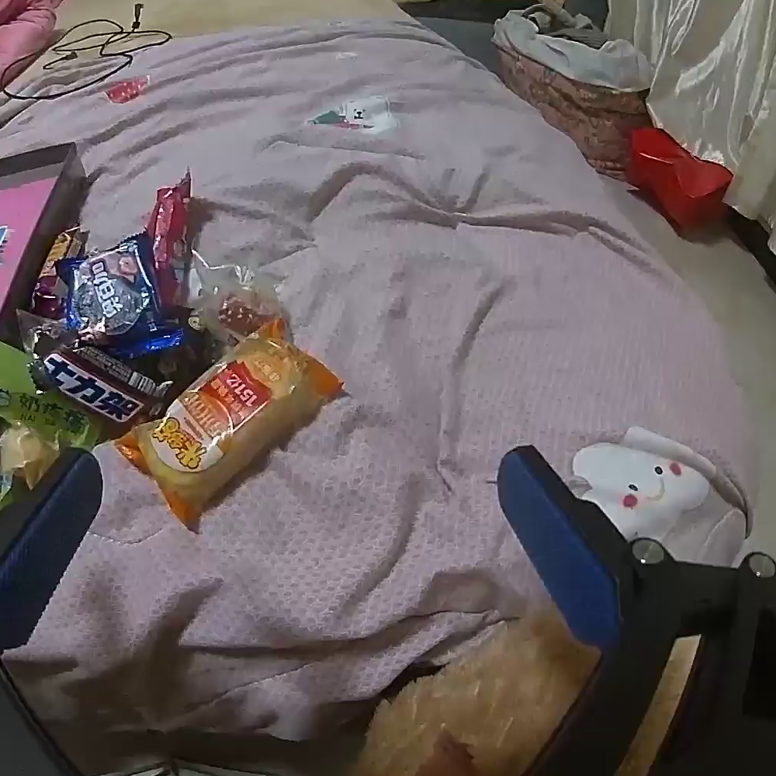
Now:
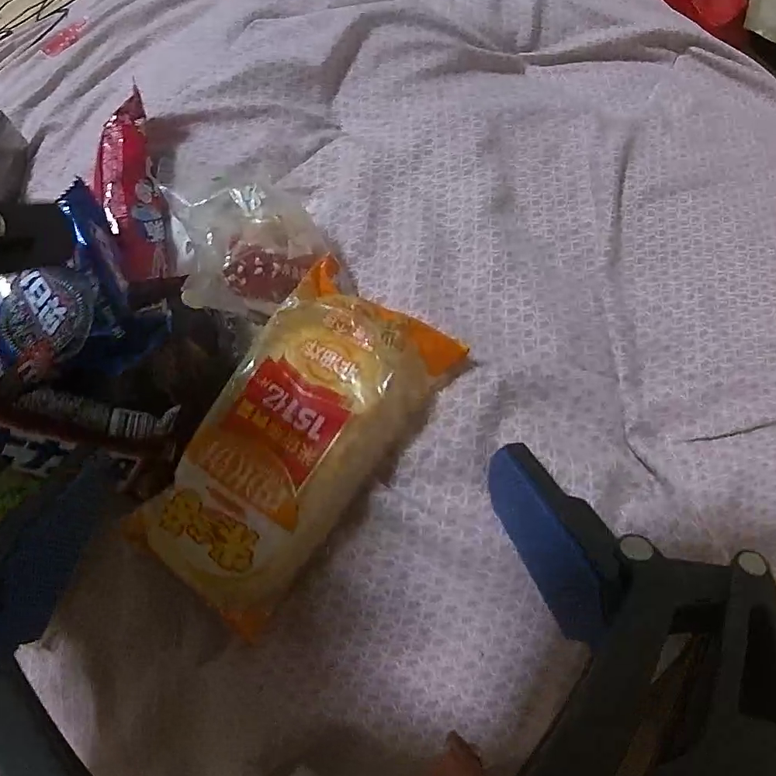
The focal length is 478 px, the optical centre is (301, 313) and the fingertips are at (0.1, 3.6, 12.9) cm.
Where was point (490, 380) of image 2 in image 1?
[352, 405]
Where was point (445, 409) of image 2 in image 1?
[324, 414]
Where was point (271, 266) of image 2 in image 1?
[248, 316]
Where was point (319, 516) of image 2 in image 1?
[241, 451]
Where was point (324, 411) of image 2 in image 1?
[257, 393]
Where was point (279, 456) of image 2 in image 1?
[228, 411]
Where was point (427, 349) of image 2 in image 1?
[320, 378]
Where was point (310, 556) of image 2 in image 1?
[228, 480]
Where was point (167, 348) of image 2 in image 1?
[173, 348]
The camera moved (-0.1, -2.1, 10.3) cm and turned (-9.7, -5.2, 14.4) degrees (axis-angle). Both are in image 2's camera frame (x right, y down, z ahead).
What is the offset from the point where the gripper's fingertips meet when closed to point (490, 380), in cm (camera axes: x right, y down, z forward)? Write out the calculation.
In image 1: (352, 405)
Lens distortion: too large to triangulate
Depth ≈ 12.2 cm
Right of the camera ≈ 5.1 cm
Down from the camera ≈ 1.8 cm
From the fingertips = (right, down, depth) − fingertips = (5.1, 1.8, 12.2) − (0.1, 3.6, 12.9) = (5.0, -1.8, -0.7) cm
Would the fingertips close on that exact spot? no
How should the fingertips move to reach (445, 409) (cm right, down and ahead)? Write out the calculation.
In image 1: (324, 414)
Lens distortion: small
Corrected for the turn = (324, 414) rotated by (9.7, 5.2, -14.4) degrees = (381, 319)
Parallax in y = 319 − 409 = -90 px
Pixels from centre = 319 − 313 = 6 px
Depth = (focal length × move down − pixels from centre × move ahead) / parallax = (478 × (-2.1) − 6 × 10.3) / (-90) = (-1003.8 − 61.8) / (-90) = -1065.6 / (-90) = 11.8 cm
Right of the camera ≈ 3.7 cm
Down from the camera ≈ 2.5 cm
From the fingertips = (right, down, depth) − fingertips = (3.7, 2.5, 11.8) − (0.1, 3.6, 12.9) = (3.6, -1.1, -1.1) cm
Would the fingertips close on that exact spot? maybe
